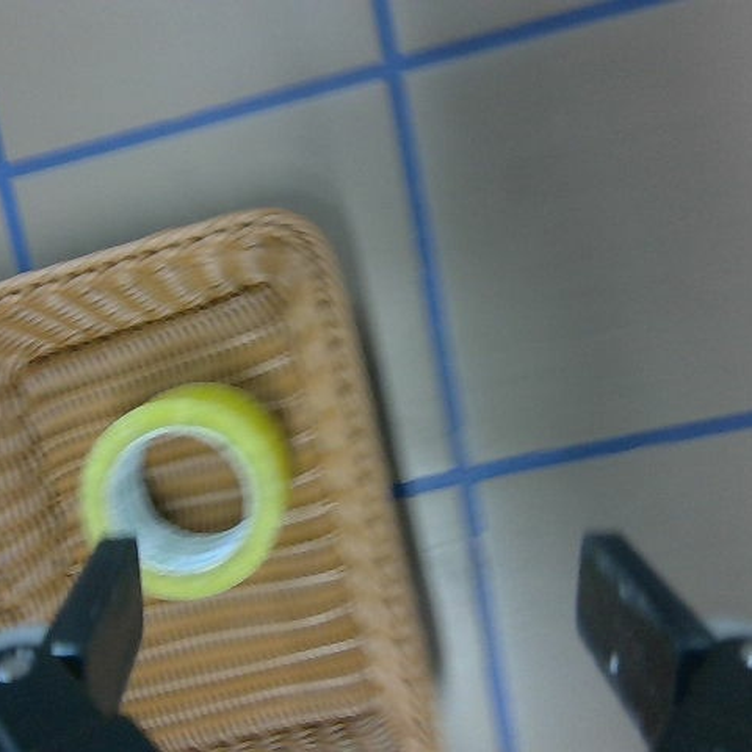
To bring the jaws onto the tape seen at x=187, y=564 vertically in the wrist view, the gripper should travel 11.6 centimetres down.
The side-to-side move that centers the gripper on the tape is 8.2 centimetres left.
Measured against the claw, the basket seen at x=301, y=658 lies left.
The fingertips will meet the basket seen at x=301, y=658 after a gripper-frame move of 2.0 centimetres left, 19.5 centimetres down and 25.8 centimetres forward.
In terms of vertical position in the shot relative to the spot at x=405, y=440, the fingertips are further down.
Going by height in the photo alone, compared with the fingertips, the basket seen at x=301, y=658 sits lower.
